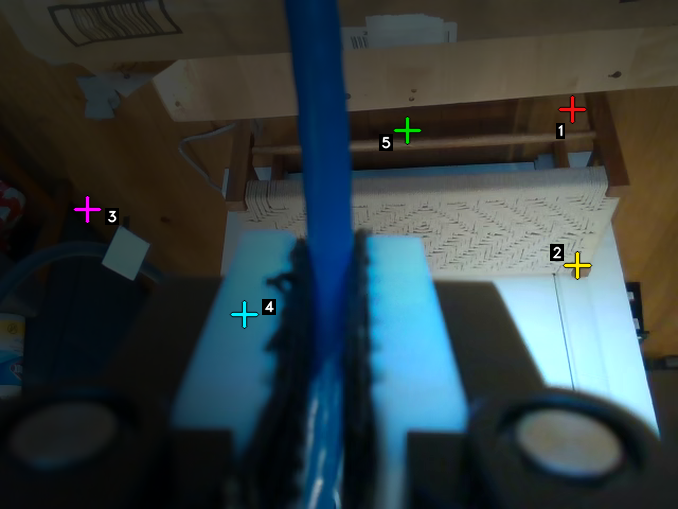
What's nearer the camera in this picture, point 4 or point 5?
Point 4 is closest.
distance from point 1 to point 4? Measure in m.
Roughly 1.6 m in a straight line.
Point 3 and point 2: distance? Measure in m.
I get 1.4 m.
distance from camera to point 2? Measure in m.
Roughly 1.6 m.
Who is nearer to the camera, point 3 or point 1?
Going with point 1.
